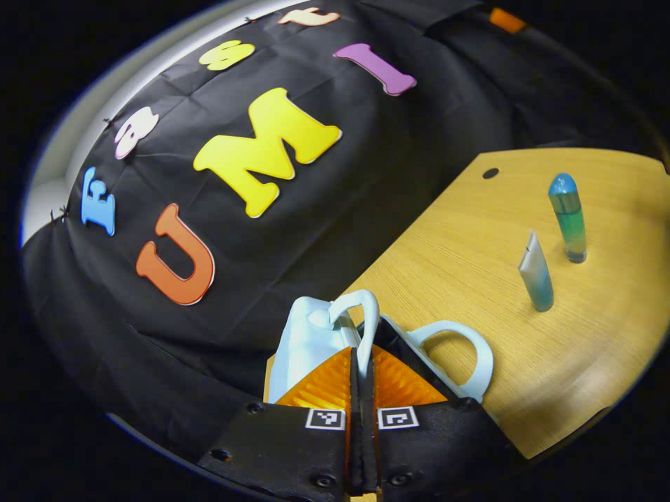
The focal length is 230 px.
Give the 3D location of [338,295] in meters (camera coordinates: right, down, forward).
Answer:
(0.009, 0.148, 0.630)

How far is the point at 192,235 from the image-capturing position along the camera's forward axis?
54.9cm

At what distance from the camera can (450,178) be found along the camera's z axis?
56.4cm

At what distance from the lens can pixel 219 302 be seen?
1.969 ft

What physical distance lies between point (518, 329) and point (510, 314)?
33 millimetres

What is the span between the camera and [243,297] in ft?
1.98

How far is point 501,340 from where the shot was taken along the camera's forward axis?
0.665 ft

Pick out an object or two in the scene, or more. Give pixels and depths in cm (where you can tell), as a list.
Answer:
- taller blue-green bottle (569, 217)
- table (476, 292): 29.7 cm
- small white suitcase (306, 341): 15.5 cm
- black cloth wall (309, 229): 56.8 cm
- blue-to-white tube (536, 273): 12.9 cm

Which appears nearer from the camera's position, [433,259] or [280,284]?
[433,259]

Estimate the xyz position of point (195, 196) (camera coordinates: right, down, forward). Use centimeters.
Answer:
(-40.1, -17.4, 52.3)

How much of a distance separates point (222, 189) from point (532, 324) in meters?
0.71

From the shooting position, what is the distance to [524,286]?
229 mm

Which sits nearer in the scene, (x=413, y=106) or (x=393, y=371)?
(x=393, y=371)

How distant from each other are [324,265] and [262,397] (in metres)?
0.66

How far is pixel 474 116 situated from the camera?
1.598 ft

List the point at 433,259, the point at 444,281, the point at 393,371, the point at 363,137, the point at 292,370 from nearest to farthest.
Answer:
the point at 393,371 → the point at 292,370 → the point at 444,281 → the point at 433,259 → the point at 363,137

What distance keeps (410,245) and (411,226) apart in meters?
0.09

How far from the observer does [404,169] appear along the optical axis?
1.779ft
